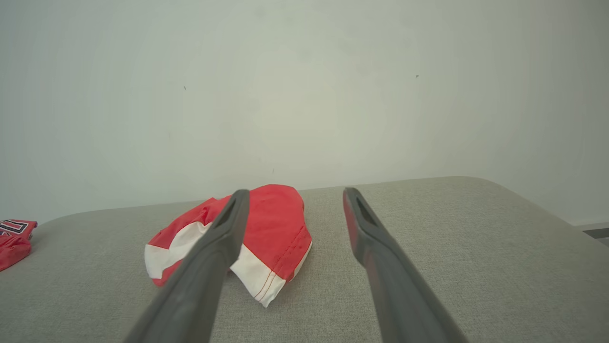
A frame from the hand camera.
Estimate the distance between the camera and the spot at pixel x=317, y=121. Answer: That's 23.4 inches.
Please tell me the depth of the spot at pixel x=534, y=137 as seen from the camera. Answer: The spot at pixel x=534, y=137 sits about 22.6 inches away.
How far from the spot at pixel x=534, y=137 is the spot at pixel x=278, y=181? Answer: 26.5 inches
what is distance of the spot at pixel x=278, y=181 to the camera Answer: Depth: 25.9 inches.
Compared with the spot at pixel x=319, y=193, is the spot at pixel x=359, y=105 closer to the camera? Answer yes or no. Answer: no
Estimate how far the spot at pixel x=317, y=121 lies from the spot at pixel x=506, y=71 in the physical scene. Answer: Straight line: 18.0 inches.
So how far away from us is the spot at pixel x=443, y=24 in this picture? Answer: Somewhere near 19.8 inches.
